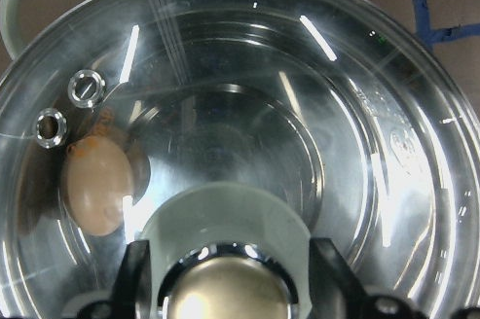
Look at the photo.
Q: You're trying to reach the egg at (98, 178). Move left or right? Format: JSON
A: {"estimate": "left"}
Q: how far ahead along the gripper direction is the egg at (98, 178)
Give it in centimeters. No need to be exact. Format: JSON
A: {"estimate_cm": 10}
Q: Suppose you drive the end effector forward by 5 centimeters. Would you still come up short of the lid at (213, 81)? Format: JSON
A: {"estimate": true}
